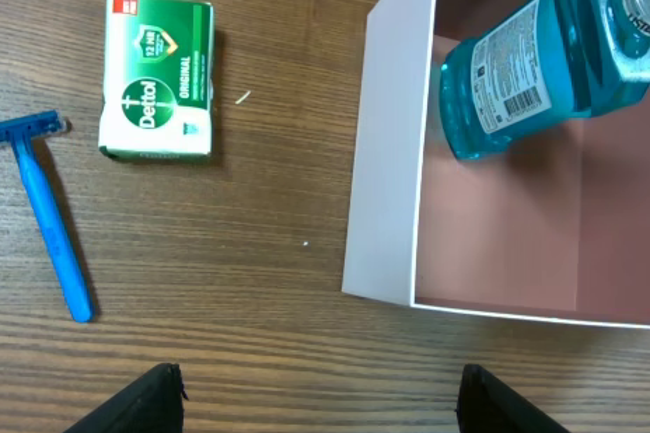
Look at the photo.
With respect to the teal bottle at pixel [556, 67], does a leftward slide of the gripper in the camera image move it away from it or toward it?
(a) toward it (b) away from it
b
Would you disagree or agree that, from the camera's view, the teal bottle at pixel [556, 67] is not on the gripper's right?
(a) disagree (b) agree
a
